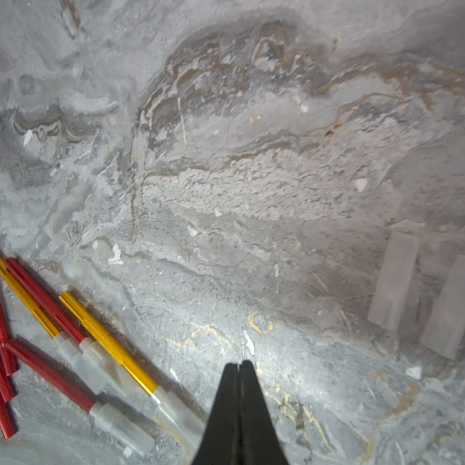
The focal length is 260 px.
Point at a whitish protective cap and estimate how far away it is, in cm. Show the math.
Position in the image: (109, 419)
Edge pixels: (92, 408), (152, 447)
Apparent size = sqrt((152 - 92)^2 + (447 - 408)^2) = 72 px
Actual size: about 4.9 cm
Depth = focal length * actual size / apparent size = 260 * 4.9 / 72 = 17.7 cm
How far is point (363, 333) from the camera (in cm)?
13.0
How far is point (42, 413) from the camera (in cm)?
20.6
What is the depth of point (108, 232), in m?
0.182
